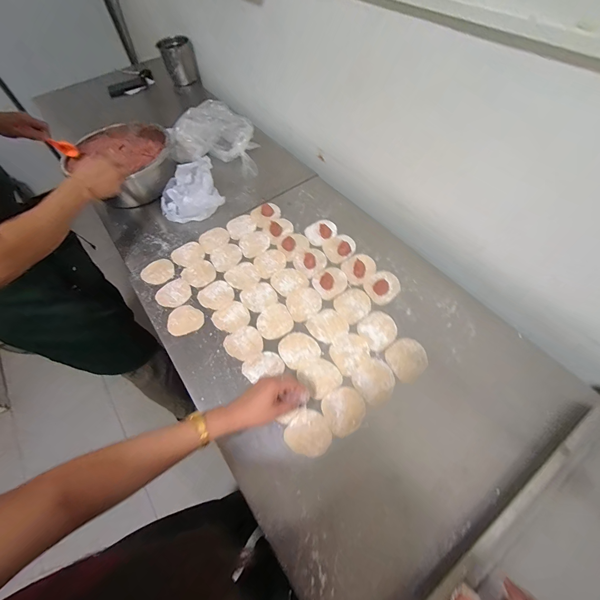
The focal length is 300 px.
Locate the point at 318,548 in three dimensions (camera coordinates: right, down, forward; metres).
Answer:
(0.028, 0.372, 0.447)

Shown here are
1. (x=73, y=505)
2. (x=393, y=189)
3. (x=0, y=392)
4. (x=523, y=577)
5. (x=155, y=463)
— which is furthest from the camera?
(x=0, y=392)

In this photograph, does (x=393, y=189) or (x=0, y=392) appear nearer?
(x=393, y=189)

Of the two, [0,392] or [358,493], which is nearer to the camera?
[358,493]

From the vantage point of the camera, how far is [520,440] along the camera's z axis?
0.496 meters

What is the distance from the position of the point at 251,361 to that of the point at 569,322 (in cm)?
68.3

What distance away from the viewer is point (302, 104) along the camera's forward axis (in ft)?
3.308

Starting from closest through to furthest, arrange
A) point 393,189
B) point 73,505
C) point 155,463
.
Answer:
point 73,505 < point 155,463 < point 393,189

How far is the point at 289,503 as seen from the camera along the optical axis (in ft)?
1.568

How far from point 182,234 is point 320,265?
386 millimetres

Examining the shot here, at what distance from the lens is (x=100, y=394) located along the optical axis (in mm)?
1502

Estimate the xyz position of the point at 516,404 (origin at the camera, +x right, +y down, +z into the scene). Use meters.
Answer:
(0.376, 0.182, 0.518)

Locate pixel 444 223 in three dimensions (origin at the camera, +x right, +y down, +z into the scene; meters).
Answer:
(0.401, -0.212, 0.830)

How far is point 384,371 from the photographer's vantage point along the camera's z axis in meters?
0.581

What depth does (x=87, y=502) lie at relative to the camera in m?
0.321

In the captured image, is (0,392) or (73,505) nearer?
(73,505)

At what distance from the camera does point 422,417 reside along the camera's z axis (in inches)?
20.60

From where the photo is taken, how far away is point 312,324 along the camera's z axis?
646mm

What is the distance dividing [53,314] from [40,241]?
0.761ft

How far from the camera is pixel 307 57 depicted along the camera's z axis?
949 millimetres

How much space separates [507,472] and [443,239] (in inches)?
22.73

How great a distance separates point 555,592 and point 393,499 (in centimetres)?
25.0

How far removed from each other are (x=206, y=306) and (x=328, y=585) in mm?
532
